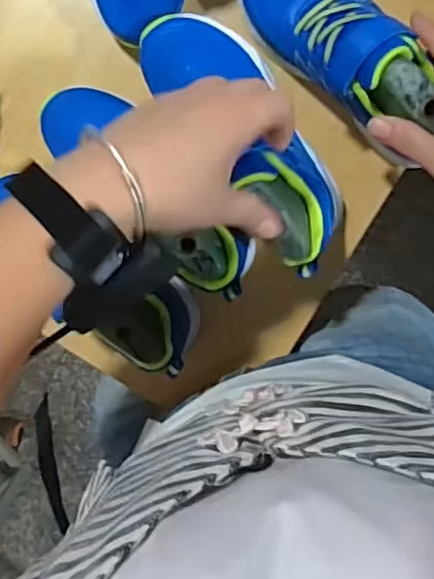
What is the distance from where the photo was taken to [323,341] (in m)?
0.568

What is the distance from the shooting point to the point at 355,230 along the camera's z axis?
1.783ft

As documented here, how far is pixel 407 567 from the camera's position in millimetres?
211

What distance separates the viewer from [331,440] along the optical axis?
286mm

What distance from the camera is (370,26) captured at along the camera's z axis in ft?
1.403

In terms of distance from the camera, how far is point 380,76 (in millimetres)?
418

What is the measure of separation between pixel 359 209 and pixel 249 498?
34.6 cm

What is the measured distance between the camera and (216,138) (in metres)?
0.339

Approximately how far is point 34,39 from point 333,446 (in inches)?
16.40

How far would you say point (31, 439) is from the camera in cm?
136.6

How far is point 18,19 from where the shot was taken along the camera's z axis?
502 millimetres

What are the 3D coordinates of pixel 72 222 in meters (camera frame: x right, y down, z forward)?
(-0.073, -0.034, 0.305)

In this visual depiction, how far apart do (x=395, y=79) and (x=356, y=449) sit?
0.263 metres

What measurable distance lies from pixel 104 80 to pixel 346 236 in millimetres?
249

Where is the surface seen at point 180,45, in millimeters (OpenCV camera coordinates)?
(-27, -184, 443)

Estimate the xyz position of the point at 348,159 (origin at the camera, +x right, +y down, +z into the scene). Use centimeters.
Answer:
(11.0, -11.2, 52.8)
